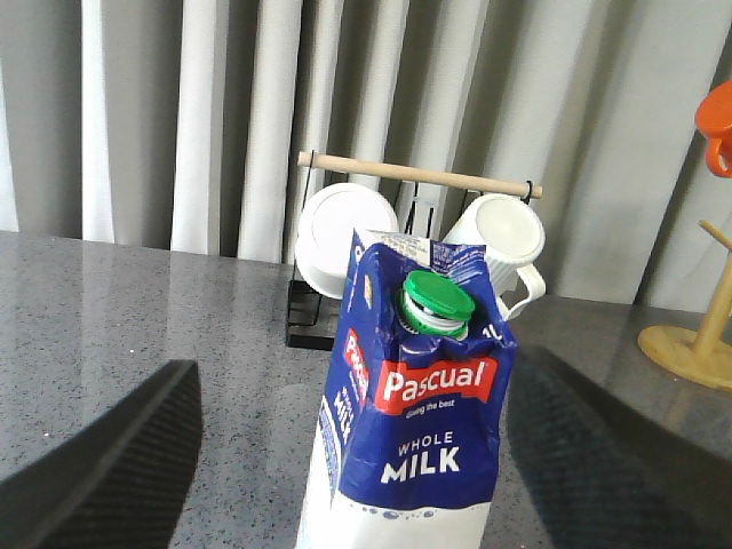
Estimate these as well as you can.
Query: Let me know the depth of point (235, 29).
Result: Somewhere near 0.64 meters.
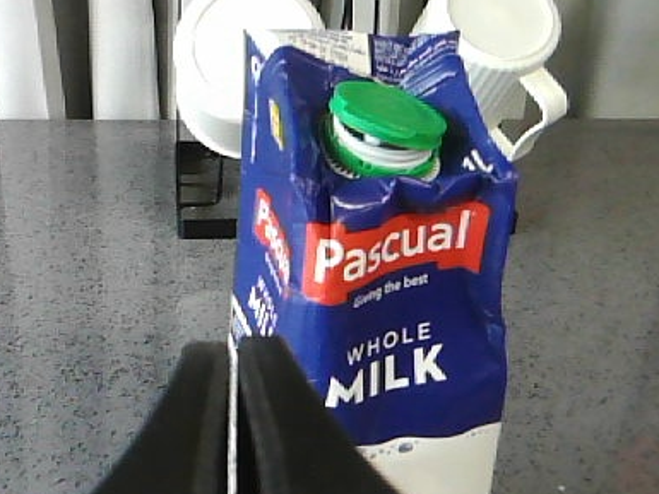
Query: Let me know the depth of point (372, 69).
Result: Somewhere near 0.24 meters.
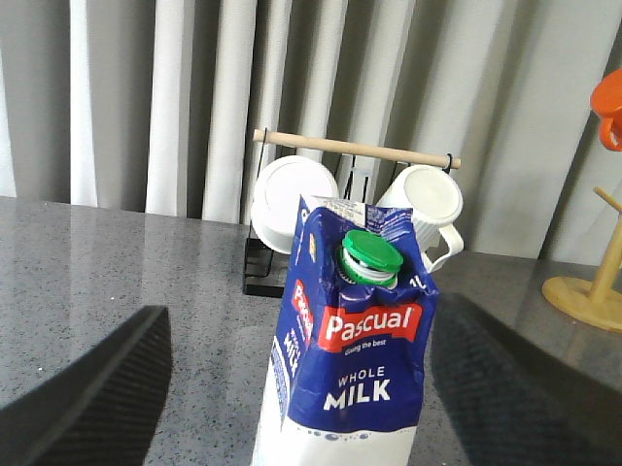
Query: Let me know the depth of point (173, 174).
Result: Somewhere near 0.69 meters.
